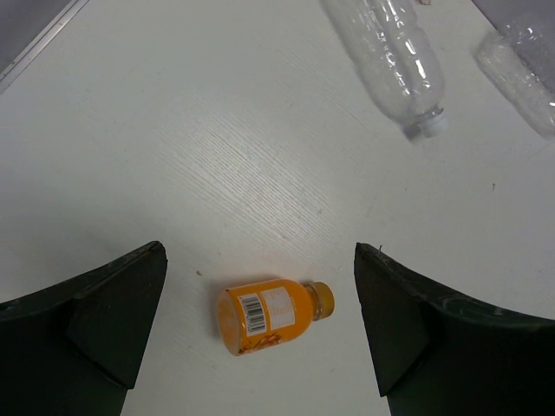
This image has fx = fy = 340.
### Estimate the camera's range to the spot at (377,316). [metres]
0.116 m.

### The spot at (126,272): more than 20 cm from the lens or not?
No.

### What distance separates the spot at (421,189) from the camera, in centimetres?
43.1 cm.

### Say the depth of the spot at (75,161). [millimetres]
329 mm.

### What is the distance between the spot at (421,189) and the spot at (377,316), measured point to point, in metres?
0.357 m.

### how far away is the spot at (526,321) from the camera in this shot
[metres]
0.064 m.

